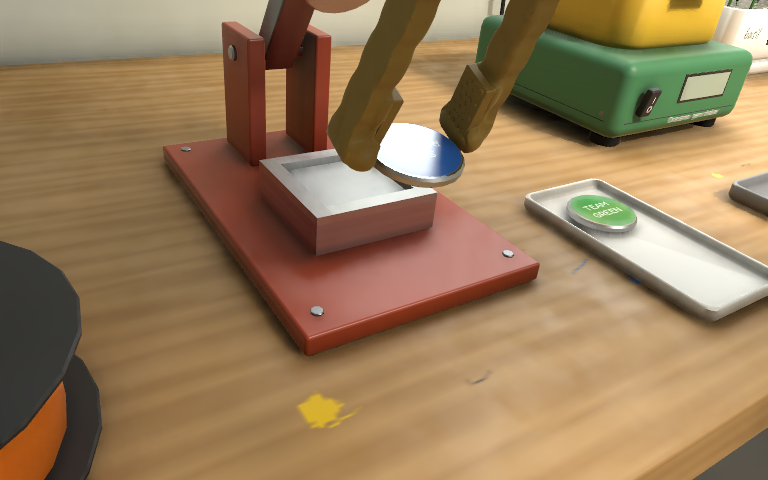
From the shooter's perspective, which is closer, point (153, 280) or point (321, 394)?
point (321, 394)

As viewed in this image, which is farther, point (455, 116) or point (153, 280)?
point (153, 280)

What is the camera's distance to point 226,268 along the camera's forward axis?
335 mm

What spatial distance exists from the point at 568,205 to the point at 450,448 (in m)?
0.234

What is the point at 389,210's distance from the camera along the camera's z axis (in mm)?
345

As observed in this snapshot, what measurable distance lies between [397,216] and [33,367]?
206 millimetres

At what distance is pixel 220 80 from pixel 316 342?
42.6 cm

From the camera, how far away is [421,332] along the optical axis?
0.993 ft

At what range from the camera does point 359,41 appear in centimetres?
80.5

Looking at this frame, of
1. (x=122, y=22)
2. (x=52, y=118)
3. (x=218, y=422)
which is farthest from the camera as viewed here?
(x=122, y=22)

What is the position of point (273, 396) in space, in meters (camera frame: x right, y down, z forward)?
(-0.047, 0.067, 0.257)

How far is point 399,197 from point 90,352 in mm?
178

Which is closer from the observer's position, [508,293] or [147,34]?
[508,293]

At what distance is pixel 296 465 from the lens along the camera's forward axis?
22.9 cm

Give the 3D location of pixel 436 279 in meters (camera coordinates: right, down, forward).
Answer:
(0.028, 0.021, 0.323)

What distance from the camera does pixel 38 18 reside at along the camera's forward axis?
600 millimetres

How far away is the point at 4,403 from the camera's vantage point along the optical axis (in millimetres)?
179

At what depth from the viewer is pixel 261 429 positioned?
24.2 centimetres

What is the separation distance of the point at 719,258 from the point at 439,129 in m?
0.261

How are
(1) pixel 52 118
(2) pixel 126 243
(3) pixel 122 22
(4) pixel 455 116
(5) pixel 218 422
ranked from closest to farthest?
1. (5) pixel 218 422
2. (4) pixel 455 116
3. (2) pixel 126 243
4. (1) pixel 52 118
5. (3) pixel 122 22

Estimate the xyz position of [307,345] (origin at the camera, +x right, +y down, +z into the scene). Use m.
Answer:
(-0.035, 0.048, 0.276)

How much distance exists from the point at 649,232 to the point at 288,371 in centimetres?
27.2

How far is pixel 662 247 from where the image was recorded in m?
0.394
